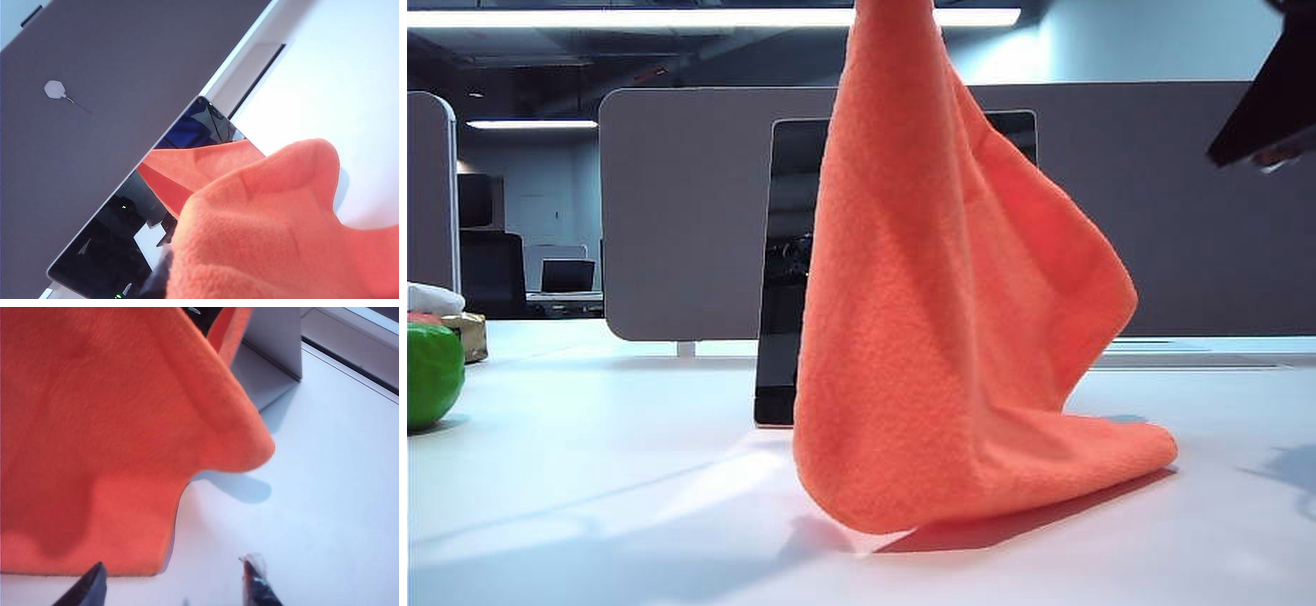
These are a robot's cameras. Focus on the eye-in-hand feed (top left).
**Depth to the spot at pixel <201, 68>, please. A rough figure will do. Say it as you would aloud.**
Six hundred forty-seven millimetres.

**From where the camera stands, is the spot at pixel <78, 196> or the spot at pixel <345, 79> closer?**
The spot at pixel <345, 79>.

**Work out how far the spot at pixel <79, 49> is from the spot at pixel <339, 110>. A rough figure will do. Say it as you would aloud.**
Four hundred thirty-seven millimetres.

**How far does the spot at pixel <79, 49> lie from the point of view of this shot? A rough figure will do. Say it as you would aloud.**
Four hundred ninety-two millimetres.

